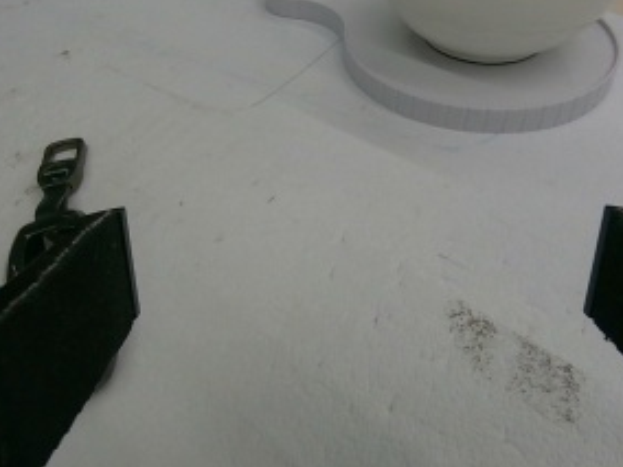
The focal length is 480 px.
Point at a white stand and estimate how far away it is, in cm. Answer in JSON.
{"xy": [527, 95], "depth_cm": 26.0}
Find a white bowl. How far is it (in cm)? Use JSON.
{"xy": [494, 1], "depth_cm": 22.6}
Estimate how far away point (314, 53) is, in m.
0.323
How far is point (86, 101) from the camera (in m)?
0.296
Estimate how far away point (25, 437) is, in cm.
6.2
